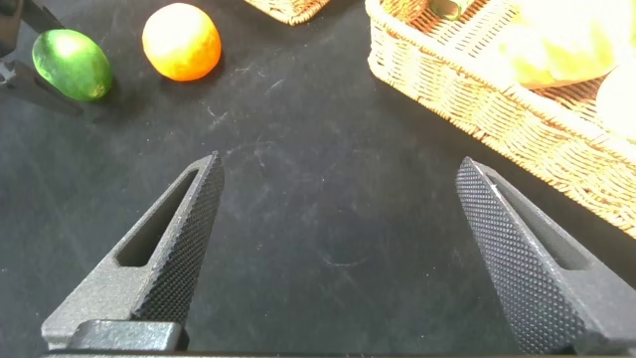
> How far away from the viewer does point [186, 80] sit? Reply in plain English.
From the viewpoint of this photo, point [186, 80] is 33.3 centimetres away.
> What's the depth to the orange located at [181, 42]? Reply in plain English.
From the viewpoint of this photo, the orange located at [181, 42] is 30.2 centimetres away.
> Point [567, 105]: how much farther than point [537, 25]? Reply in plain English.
Point [567, 105] is more remote from the camera than point [537, 25] by 3.4 centimetres.
